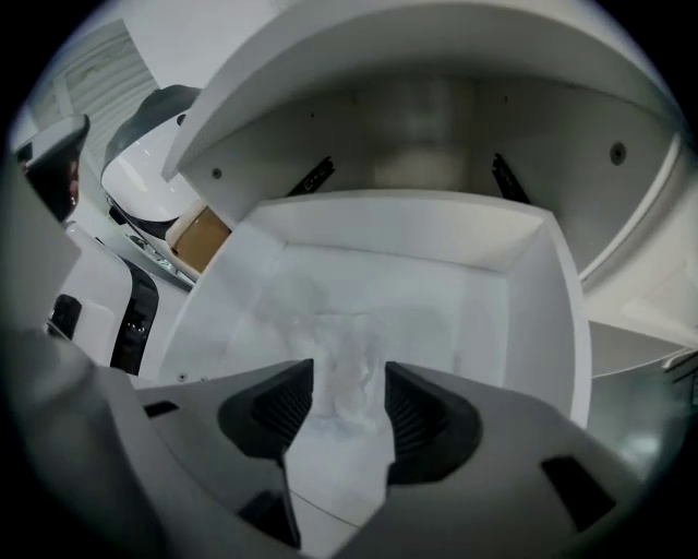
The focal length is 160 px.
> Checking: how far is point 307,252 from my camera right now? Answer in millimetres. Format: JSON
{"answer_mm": 232}
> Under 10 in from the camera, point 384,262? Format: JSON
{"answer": true}
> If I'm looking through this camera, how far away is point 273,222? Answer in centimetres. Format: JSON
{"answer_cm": 21.8}
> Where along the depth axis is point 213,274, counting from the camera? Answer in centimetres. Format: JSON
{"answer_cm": 16.9}
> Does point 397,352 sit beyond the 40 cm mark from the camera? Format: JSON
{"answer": false}
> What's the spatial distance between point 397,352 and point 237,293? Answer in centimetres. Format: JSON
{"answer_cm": 21.6}
